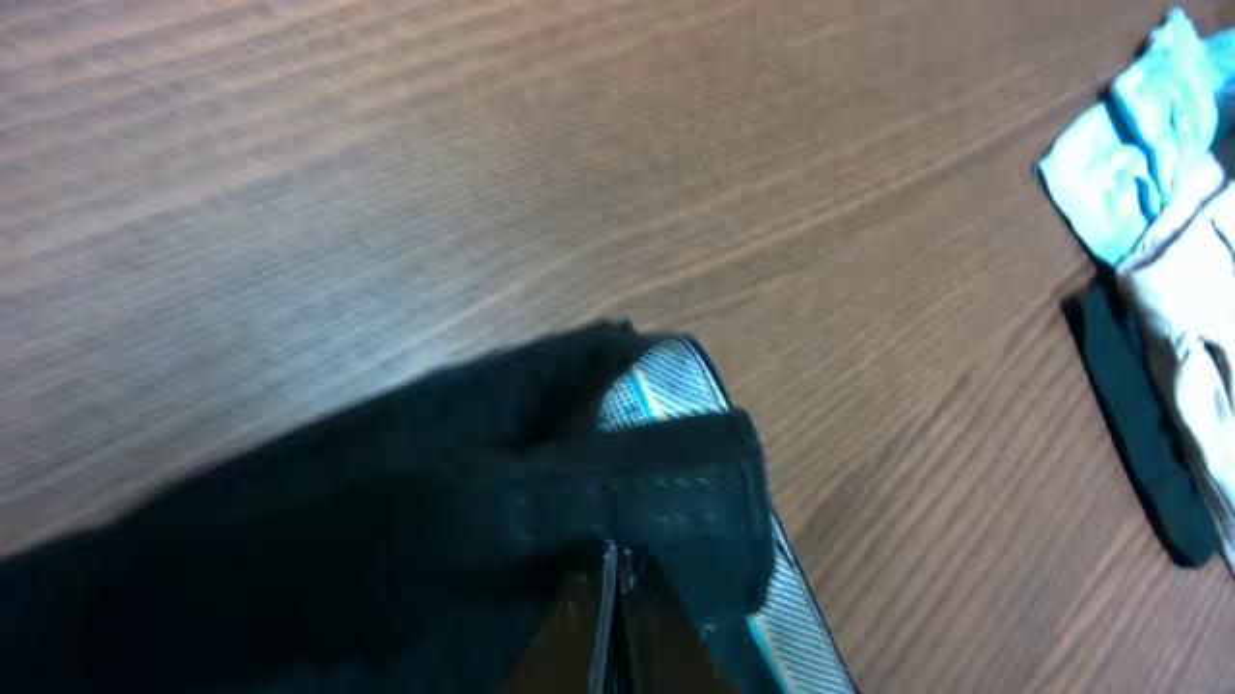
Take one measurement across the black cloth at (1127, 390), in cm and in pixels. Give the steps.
Actual size ≈ 15.5 cm
Edges: (1089, 288), (1195, 566)
Size in pixels = √((1195 - 1089)² + (566 - 288)²) = 298 px
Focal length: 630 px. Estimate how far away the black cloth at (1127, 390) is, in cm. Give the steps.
Depth = focal length · actual size / size in pixels = 630 · 15.5 / 298 = 32.8 cm
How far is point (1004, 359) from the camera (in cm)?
30.3
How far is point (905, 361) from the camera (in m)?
0.272
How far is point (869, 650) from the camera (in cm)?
23.2
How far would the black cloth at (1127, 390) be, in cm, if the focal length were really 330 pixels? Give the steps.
Depth = focal length · actual size / size in pixels = 330 · 15.5 / 298 = 17.2 cm
